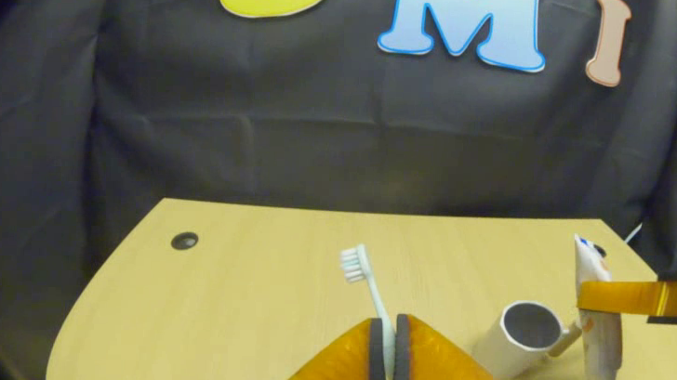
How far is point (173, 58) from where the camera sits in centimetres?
70.6

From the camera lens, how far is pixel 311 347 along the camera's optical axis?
1.265ft

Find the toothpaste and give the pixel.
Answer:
(594, 318)

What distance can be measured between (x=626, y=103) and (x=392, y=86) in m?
0.742

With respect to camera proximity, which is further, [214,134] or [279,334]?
[214,134]

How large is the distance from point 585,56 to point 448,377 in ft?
3.043

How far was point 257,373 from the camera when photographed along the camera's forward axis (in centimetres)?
33.7

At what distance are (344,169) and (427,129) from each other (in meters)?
0.248

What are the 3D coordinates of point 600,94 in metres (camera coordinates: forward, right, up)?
(0.566, 0.733, 0.331)

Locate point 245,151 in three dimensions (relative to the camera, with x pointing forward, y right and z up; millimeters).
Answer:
(803, -265, 120)

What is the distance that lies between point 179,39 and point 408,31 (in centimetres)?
64.6

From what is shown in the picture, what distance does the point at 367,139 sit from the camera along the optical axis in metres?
0.752

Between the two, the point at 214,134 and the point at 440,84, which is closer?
the point at 440,84

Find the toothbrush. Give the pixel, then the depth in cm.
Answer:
(359, 260), 18.3 cm

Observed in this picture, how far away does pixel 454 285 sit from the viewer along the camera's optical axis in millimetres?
503

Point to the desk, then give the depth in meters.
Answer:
(212, 318), 0.423 meters

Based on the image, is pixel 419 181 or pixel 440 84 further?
pixel 419 181

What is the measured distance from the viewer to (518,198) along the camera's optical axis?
0.758 meters

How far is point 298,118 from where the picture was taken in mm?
750

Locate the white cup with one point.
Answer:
[519, 338]

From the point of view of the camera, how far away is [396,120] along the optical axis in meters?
0.722
